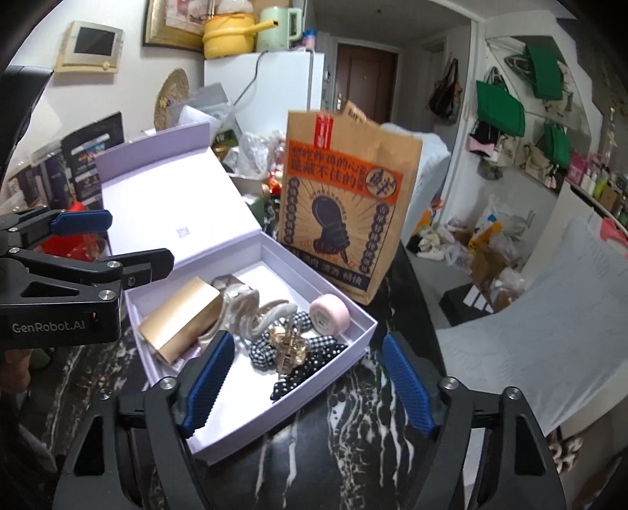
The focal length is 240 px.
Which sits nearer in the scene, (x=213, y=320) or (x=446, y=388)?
(x=446, y=388)

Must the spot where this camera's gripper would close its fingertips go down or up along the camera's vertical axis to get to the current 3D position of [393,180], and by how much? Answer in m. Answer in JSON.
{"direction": "up", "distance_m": 0.126}

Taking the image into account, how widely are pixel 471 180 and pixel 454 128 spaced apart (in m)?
0.46

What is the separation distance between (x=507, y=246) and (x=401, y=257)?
1.53 m

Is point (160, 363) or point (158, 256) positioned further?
point (160, 363)

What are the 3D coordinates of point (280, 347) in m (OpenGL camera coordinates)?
(-0.029, -0.080, -0.233)

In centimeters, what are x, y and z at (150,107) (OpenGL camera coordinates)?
(-55.8, 56.6, -57.1)

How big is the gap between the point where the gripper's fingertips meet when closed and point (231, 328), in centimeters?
14.6

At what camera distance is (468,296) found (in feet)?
3.92

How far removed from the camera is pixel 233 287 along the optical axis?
278 millimetres

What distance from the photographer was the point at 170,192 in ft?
1.08

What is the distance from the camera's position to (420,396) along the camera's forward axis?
2.81 inches

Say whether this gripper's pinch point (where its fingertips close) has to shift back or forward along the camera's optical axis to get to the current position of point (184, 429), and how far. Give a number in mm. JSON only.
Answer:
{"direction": "back", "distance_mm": 72}

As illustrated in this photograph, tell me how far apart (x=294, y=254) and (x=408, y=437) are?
0.28 m

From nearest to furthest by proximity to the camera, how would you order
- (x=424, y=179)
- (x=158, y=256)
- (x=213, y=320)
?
(x=158, y=256) → (x=213, y=320) → (x=424, y=179)

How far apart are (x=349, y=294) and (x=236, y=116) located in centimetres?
93.0

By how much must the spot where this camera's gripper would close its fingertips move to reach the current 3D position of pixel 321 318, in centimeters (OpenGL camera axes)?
(1.2, -2.2, -14.5)

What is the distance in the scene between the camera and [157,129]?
0.48 m

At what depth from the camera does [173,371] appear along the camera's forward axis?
22.7 centimetres

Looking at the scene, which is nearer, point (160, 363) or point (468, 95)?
point (160, 363)

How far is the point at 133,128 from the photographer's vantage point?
52.6 centimetres

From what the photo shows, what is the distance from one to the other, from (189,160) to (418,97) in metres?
2.94

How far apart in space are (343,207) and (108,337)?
0.852ft

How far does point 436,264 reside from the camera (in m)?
1.64

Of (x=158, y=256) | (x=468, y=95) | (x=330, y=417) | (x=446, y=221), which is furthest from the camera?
(x=446, y=221)

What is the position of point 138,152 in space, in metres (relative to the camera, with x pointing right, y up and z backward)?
(-0.294, 0.199, -0.303)

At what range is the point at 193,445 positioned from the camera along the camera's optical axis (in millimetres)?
167
